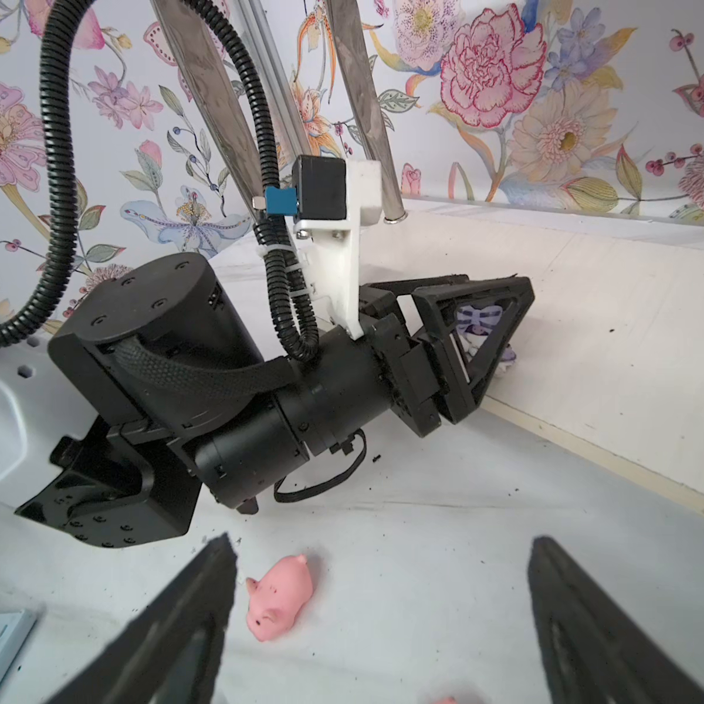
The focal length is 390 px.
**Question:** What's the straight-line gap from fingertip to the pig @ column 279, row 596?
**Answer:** 197 millimeters

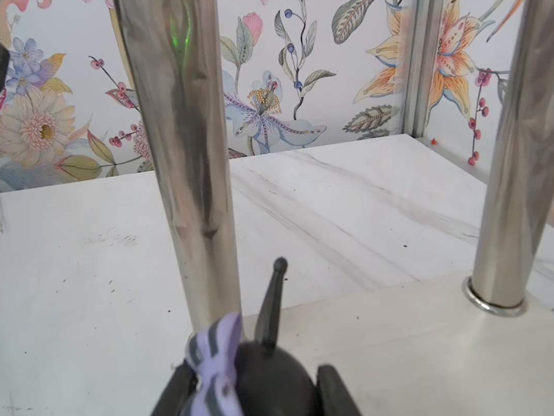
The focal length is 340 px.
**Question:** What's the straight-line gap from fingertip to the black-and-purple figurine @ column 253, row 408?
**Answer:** 23 millimeters

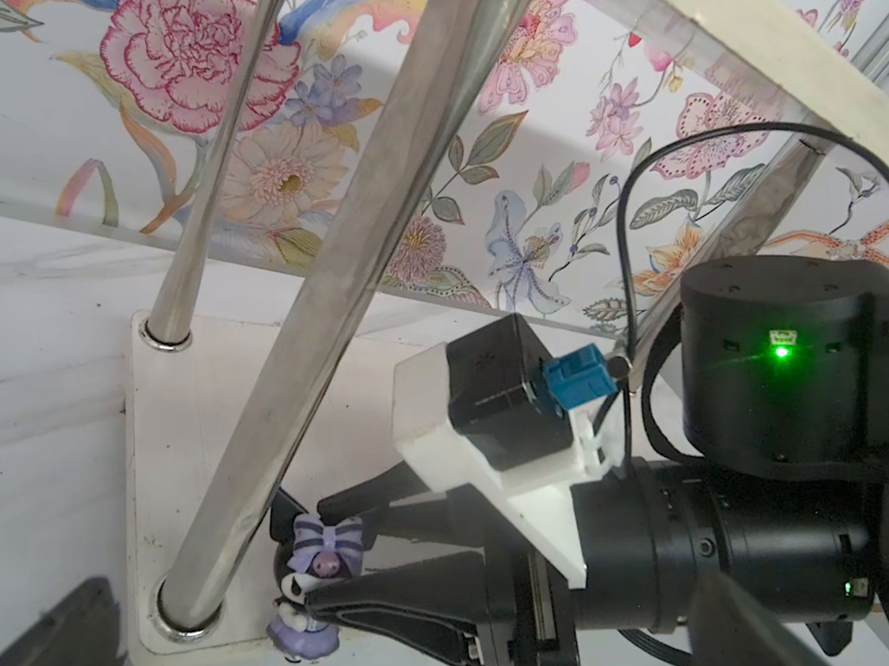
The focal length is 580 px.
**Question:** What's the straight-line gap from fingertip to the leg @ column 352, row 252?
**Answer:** 89 millimeters

